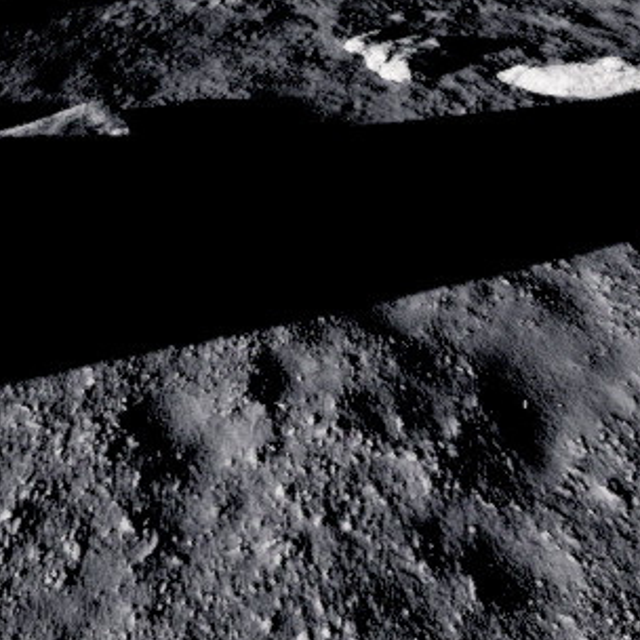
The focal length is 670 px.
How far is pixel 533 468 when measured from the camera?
493 cm

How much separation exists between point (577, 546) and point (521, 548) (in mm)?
357

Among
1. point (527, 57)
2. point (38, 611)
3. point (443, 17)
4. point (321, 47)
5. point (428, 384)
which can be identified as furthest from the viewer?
point (443, 17)

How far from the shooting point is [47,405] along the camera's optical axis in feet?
18.8

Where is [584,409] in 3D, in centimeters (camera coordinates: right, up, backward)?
(203, -65, -528)

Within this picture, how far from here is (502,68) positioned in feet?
36.3

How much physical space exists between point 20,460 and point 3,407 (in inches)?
25.2

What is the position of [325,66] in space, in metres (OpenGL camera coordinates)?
(0.10, 4.70, -11.83)

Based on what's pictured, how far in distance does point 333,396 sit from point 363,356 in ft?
1.67

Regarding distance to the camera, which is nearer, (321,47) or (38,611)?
(38,611)

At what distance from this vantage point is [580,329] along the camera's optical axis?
5.95m

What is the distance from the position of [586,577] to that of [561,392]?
151cm

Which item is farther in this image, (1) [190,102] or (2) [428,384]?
(1) [190,102]

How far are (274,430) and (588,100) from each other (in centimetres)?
748

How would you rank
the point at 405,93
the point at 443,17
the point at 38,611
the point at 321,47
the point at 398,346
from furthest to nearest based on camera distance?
the point at 443,17
the point at 321,47
the point at 405,93
the point at 398,346
the point at 38,611

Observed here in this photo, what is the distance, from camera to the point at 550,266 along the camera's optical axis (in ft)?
21.9

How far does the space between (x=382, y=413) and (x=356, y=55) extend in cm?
888

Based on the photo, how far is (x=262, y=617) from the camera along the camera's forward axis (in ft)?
14.2

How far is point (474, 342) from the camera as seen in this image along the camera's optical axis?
234 inches

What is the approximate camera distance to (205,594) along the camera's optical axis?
444 centimetres

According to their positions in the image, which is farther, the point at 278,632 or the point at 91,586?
the point at 91,586

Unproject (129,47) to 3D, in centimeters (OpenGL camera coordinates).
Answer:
(-410, 592, -1391)

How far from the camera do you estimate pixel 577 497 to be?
15.5 feet
